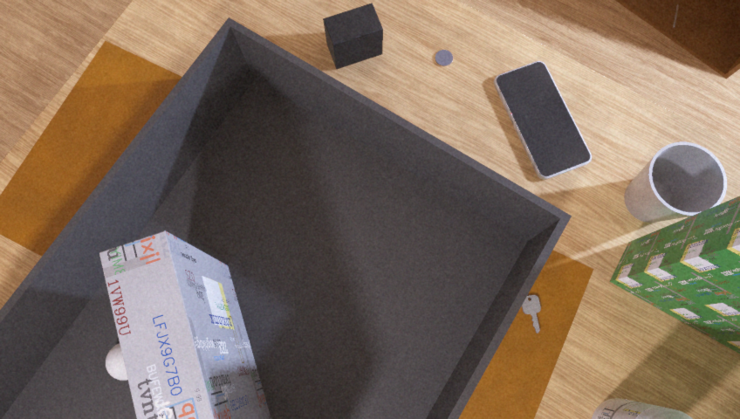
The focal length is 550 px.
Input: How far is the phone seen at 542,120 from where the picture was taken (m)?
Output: 0.663 m
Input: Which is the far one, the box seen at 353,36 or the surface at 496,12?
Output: The surface at 496,12
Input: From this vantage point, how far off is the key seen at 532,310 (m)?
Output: 0.613 m
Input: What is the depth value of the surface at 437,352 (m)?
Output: 0.604 m
